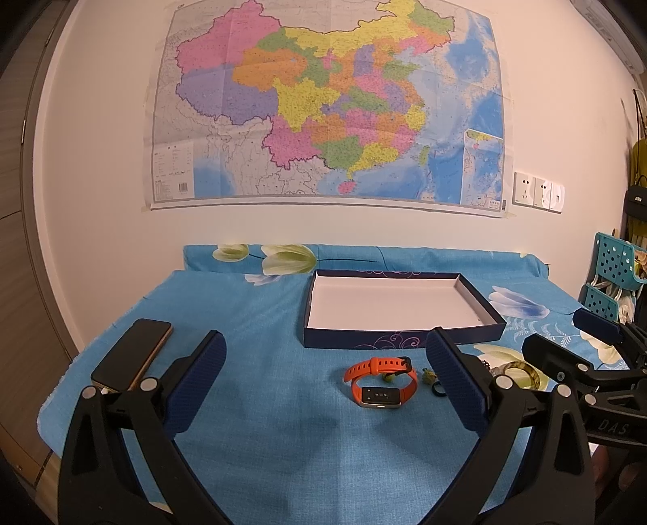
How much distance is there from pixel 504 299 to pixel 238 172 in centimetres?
63.3

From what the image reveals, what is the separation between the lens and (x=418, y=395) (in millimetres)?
228

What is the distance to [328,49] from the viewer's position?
0.402m

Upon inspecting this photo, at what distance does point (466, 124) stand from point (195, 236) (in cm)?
71.5

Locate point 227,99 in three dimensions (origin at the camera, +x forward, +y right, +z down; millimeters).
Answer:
(446, -222, -365)

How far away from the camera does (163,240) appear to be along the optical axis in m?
0.559

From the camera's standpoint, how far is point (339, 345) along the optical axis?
30.3cm

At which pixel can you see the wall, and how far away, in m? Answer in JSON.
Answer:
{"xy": [327, 227], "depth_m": 0.550}

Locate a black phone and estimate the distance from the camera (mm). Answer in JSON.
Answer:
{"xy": [132, 355], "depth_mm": 233}

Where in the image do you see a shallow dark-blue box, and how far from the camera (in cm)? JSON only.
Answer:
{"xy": [400, 338], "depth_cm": 29.6}

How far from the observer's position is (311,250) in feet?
1.801

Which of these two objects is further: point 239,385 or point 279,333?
point 279,333

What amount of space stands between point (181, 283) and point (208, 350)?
436 mm

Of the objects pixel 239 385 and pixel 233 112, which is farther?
pixel 233 112

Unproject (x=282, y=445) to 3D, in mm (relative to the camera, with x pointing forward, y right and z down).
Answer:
(174, -38, 164)

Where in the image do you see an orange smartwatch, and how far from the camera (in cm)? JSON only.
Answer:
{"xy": [380, 382], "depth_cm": 25.2}

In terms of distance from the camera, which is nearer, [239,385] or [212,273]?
[239,385]

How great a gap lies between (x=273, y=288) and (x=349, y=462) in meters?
0.337

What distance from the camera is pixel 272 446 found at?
0.172 m

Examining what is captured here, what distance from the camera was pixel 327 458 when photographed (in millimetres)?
164

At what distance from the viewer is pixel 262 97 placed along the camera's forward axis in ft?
1.467
